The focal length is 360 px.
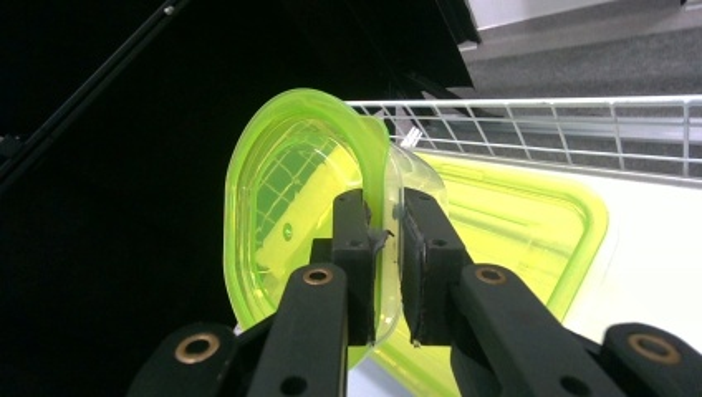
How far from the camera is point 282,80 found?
4.196ft

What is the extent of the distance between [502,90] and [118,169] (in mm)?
1461

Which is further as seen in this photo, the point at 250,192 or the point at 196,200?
the point at 196,200

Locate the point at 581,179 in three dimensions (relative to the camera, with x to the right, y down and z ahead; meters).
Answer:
(0.133, -0.011, 0.204)

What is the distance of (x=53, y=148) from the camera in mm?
886

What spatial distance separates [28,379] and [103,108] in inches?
30.18

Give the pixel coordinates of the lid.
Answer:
[290, 199]

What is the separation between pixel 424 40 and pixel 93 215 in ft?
3.487

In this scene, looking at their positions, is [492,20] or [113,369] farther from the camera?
[492,20]

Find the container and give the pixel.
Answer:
(512, 230)

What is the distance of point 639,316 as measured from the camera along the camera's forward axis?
0.154 meters

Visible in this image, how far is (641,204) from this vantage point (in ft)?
0.585

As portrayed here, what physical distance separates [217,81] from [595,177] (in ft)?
3.741

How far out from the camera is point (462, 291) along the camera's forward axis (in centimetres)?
7.3

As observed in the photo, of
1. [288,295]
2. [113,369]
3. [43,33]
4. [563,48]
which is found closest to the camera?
[288,295]

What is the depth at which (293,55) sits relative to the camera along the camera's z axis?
1289 mm

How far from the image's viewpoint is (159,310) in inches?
45.84

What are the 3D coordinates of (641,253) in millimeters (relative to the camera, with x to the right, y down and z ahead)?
(136, 25, 166)

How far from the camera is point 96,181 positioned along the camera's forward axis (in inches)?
38.33
